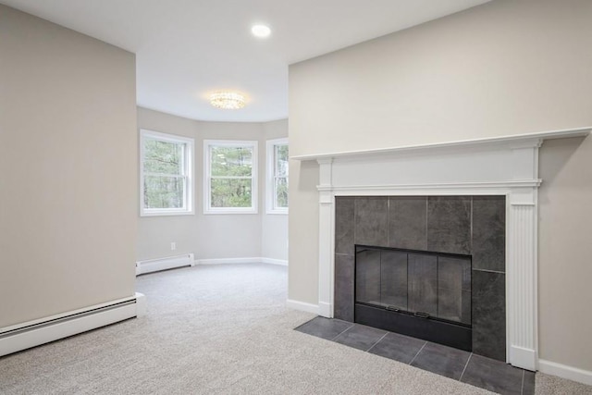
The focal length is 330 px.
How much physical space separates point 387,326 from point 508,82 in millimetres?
2186

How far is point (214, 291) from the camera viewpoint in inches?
168

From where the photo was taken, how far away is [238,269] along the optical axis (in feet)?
18.4

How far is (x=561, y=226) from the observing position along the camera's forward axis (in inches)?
88.3

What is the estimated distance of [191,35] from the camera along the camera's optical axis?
117 inches

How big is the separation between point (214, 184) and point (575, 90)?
528 cm

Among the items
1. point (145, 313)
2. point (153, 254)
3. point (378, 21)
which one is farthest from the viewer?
point (153, 254)

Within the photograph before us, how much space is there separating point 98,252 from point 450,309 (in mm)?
3122

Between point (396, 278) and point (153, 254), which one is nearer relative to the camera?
point (396, 278)

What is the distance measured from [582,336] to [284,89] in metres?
3.79

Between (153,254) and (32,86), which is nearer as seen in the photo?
(32,86)

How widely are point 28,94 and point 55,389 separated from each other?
2.19 meters

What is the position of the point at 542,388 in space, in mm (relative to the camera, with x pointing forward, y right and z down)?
(2086, 1537, 1194)

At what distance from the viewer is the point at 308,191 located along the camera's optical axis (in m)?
3.48

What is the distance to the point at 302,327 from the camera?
3076 millimetres

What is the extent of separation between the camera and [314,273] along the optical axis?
3.43 m

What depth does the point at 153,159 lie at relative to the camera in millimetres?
5531

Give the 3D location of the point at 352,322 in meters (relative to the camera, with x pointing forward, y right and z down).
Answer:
(3.18, 0.54, 1.19)

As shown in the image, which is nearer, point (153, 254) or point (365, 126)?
point (365, 126)

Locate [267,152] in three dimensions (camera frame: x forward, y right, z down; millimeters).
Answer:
(6199, -523, -840)

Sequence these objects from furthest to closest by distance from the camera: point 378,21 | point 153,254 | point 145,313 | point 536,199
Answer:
point 153,254, point 145,313, point 378,21, point 536,199

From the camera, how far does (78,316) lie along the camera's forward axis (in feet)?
9.52

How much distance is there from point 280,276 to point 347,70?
10.4 feet
